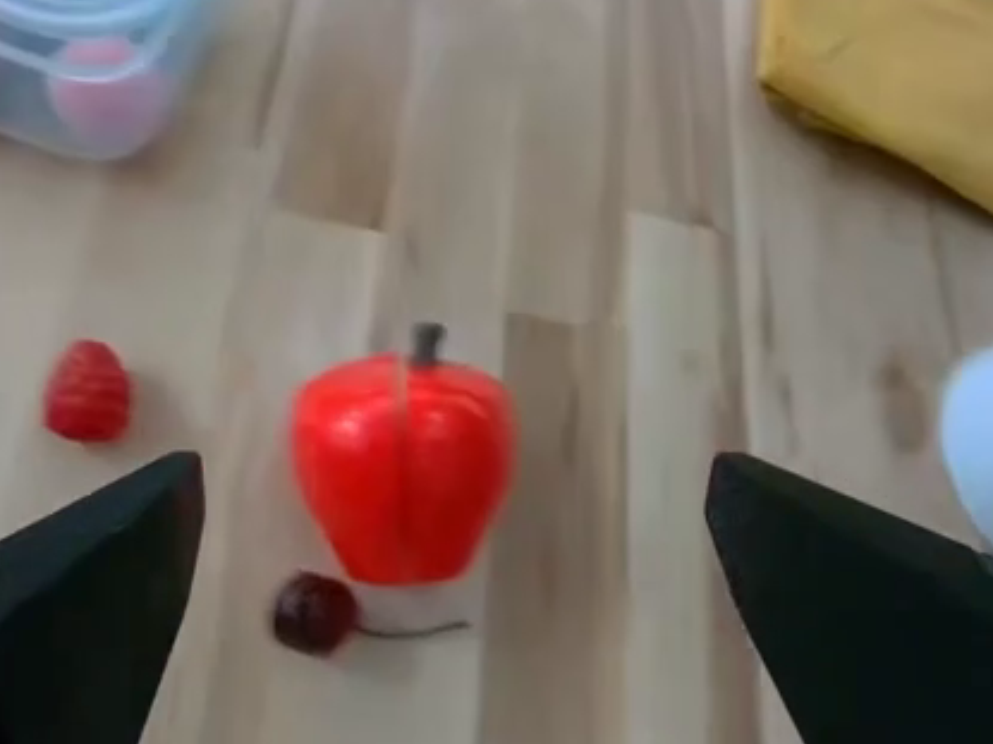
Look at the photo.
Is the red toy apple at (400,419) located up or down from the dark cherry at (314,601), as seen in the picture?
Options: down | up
up
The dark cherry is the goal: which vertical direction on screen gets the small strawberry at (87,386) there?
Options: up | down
down
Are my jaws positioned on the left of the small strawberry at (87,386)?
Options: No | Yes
No
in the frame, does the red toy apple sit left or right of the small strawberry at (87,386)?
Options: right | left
right
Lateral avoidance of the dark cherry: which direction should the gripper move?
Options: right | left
right
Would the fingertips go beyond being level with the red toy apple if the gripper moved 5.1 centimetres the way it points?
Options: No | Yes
No
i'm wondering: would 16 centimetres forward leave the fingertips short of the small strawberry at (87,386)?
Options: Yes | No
No
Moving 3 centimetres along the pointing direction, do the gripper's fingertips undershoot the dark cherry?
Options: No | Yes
Yes
